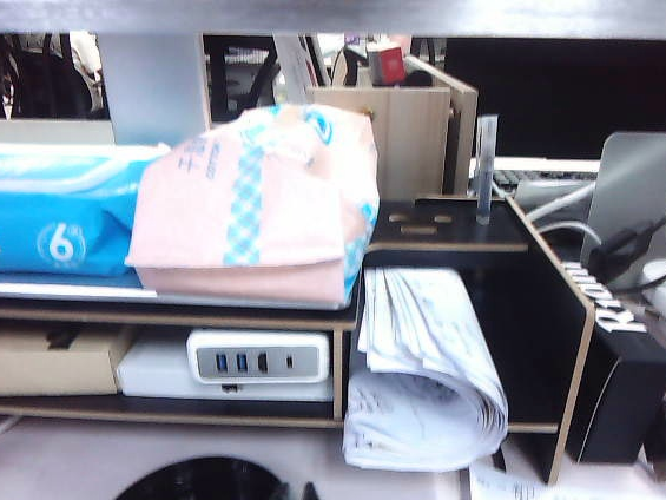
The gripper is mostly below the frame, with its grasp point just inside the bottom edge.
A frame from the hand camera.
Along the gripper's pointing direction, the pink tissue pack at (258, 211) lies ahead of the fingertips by 0.183 metres.
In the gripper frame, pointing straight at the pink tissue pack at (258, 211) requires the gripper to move down.
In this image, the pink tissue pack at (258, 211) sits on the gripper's left.
